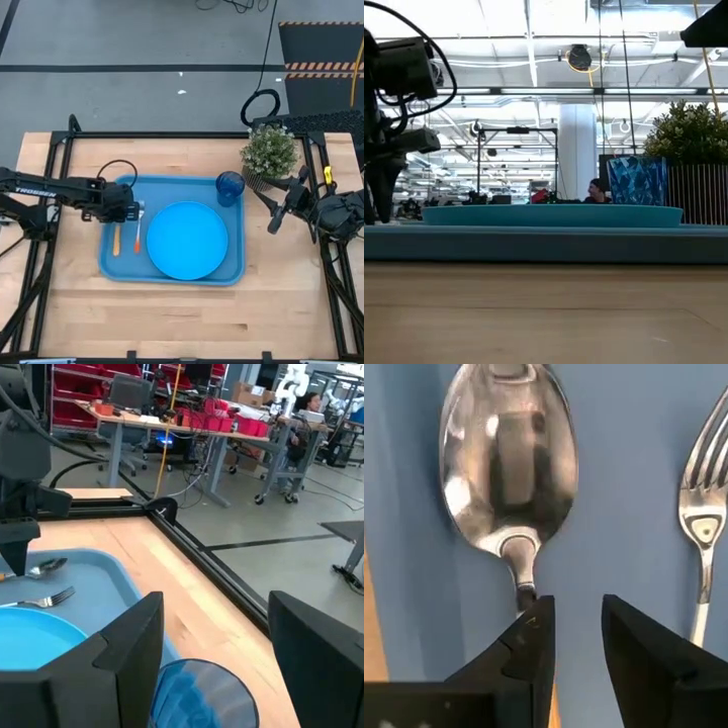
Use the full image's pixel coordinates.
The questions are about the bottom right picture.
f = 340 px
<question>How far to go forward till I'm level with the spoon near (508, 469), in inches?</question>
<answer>0.6 inches.</answer>
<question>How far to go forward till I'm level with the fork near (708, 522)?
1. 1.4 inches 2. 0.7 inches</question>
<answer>1</answer>
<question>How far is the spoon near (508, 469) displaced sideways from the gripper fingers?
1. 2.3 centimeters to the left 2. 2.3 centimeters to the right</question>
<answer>1</answer>
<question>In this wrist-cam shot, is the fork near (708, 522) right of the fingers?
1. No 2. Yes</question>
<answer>2</answer>
